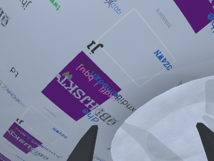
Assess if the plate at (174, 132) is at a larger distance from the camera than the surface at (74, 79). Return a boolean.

true

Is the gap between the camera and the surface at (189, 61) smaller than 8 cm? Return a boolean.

false

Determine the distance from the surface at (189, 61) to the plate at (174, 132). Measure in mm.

Straight line: 109 mm.

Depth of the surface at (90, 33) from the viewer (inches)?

It's 5.8 in away.

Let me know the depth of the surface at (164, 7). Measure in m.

Maybe 0.128 m.

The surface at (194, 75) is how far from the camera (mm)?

It's about 160 mm away.

